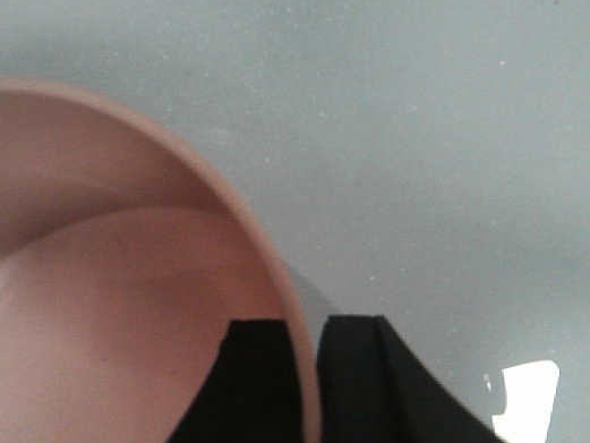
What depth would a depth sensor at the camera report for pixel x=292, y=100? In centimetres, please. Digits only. 15.1
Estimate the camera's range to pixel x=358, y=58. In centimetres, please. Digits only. 14.8
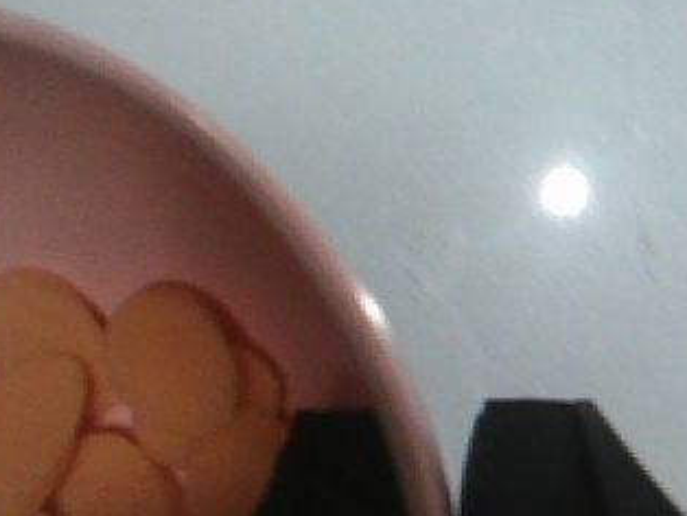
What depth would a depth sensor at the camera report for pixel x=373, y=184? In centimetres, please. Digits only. 35.4
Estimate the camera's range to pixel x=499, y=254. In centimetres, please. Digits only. 33.7
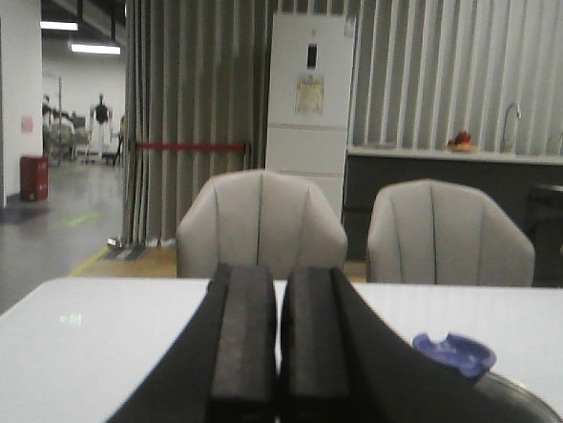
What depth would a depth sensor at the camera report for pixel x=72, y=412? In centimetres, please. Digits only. 48.4
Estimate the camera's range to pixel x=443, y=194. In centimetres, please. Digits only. 139.3
